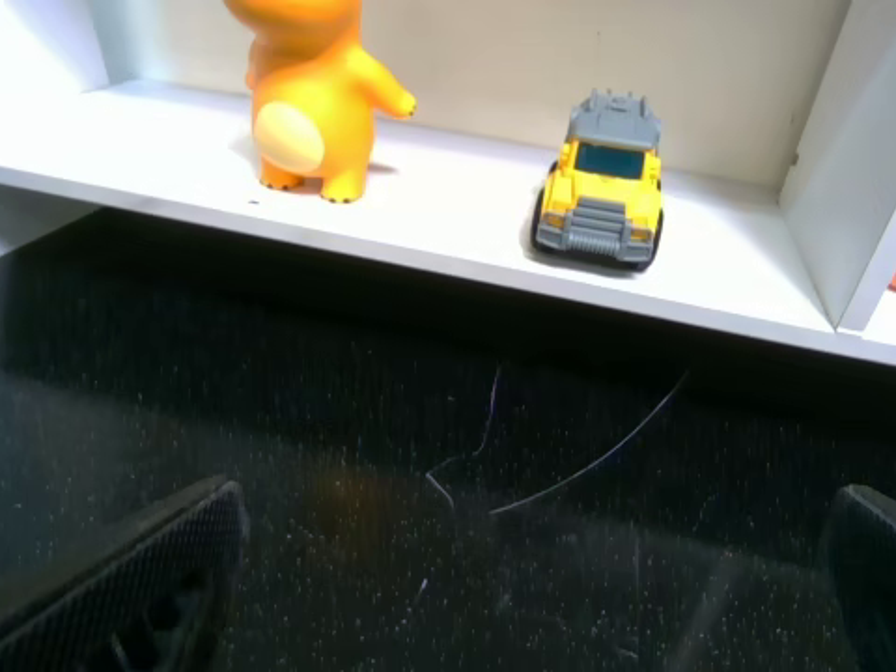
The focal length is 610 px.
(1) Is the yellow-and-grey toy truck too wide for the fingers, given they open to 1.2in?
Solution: Yes.
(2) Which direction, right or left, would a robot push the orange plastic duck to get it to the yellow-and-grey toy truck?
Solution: right
